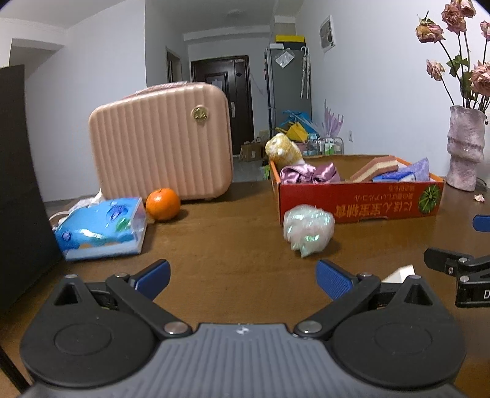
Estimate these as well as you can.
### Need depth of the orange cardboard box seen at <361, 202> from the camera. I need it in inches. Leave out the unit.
12.7

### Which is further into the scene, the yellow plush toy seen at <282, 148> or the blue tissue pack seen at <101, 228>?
yellow plush toy

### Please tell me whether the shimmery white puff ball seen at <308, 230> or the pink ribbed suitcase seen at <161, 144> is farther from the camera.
pink ribbed suitcase

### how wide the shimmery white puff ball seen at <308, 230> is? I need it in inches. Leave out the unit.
2.4

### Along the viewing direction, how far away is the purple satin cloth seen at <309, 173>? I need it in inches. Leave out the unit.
14.9

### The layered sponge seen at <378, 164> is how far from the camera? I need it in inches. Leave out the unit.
15.4

